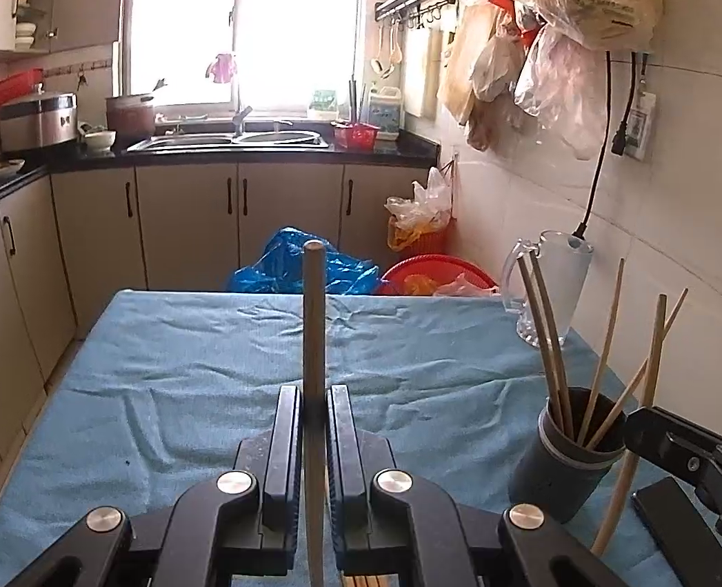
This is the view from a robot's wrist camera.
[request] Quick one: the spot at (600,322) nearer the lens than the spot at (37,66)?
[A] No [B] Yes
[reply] [B]
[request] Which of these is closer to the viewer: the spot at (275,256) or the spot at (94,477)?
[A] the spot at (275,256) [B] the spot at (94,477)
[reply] [B]
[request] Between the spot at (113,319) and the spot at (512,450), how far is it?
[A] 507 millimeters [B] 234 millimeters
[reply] [A]
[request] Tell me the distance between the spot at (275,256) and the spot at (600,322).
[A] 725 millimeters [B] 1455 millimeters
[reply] [A]
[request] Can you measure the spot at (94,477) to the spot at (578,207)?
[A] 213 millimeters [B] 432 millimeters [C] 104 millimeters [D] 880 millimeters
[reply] [D]
